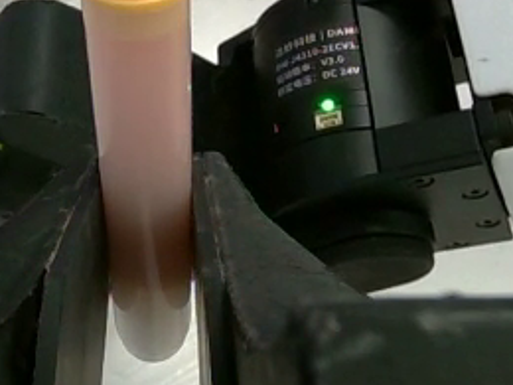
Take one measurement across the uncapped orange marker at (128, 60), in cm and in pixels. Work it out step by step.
True size ≈ 1.4 cm
Edge pixels: (89, 60), (190, 60)
Size in the image = 190 − 89 = 101 px
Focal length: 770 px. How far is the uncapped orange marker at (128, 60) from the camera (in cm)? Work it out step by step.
Depth = focal length × true size / size in the image = 770 × 1.4 / 101 = 10.7 cm
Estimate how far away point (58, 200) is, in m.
0.111
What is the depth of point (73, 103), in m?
0.203
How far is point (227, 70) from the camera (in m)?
0.251
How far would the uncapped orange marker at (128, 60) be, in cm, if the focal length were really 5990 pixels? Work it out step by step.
Depth = focal length × true size / size in the image = 5990 × 1.4 / 101 = 83.0 cm
